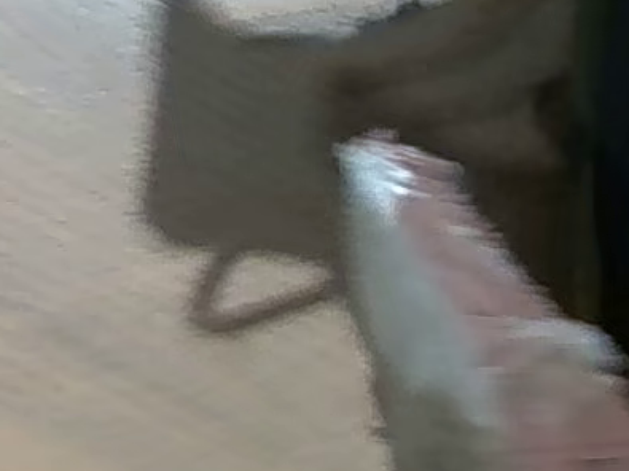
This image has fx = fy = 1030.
Between the point at 379,5 and the point at 190,349, what's closest to the camera? -> The point at 379,5.
Between the point at 139,395 and the point at 402,21, what's closest to the camera? -> The point at 402,21.
Measure the straight-line distance from the point at 16,250 to the point at 29,293. -> 1.3 cm.
